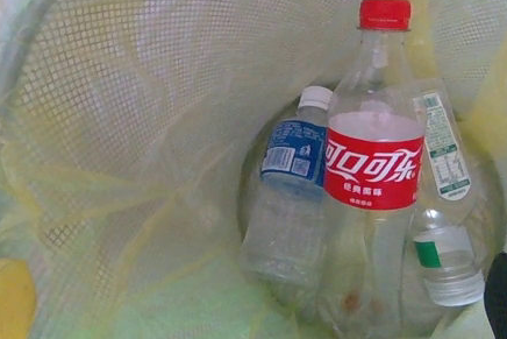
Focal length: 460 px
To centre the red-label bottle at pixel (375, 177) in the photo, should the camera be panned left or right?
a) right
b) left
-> a) right
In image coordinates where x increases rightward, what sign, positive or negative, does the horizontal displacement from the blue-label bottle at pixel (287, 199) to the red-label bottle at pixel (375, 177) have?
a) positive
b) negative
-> a) positive
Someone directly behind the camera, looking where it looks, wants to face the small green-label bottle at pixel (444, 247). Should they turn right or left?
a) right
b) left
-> a) right
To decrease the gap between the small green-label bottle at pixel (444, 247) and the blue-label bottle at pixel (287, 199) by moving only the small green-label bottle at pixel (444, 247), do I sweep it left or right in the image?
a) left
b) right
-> a) left
